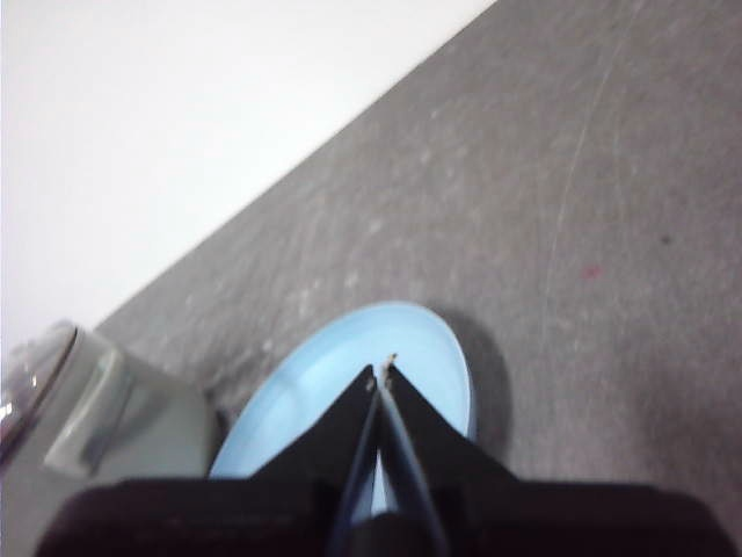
Input: Does the blue plate at x=307, y=382 appear on the right-hand side relative to the gripper? True or false?
Output: False.
Input: What is the projected distance from the fingertips to the blue plate at x=307, y=382 along the approach direction?
Output: About 200 mm, forward only.
Input: In the image seen by the wrist camera, must the arm shift upward or downward to aim at the blue plate at x=307, y=382?
Output: The gripper should go down.
